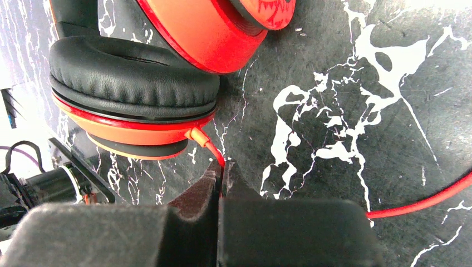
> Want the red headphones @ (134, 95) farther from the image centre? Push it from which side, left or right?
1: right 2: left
1
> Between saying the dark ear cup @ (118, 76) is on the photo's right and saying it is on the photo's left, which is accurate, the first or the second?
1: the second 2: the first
1
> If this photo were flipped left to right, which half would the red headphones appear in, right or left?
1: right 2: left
1
